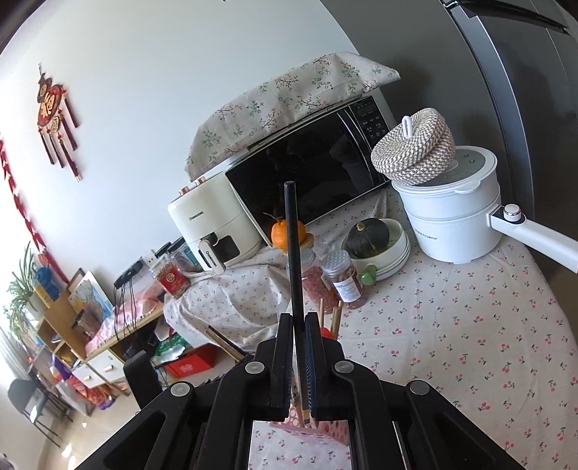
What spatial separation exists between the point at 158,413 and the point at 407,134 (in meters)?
0.496

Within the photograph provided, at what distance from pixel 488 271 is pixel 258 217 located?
57.2cm

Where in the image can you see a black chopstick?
(293, 253)

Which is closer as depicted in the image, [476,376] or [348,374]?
[348,374]

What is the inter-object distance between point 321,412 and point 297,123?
0.620 m

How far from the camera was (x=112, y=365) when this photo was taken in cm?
95.0

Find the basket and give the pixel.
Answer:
(318,424)

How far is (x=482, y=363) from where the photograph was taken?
22.9 cm

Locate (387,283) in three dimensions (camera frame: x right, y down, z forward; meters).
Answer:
(0.213, 0.103, 0.489)

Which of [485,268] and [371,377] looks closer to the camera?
[371,377]

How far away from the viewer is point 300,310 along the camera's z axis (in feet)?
0.381

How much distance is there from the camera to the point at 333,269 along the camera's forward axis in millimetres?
445

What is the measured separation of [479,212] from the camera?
328mm

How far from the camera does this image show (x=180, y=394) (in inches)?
2.35

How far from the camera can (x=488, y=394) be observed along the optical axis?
7.24 inches

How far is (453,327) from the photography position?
0.310 m

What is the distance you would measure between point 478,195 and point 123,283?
1.362m

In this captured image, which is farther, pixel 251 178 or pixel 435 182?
pixel 251 178

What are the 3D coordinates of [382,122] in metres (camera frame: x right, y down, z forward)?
(0.244, -0.307, 0.568)
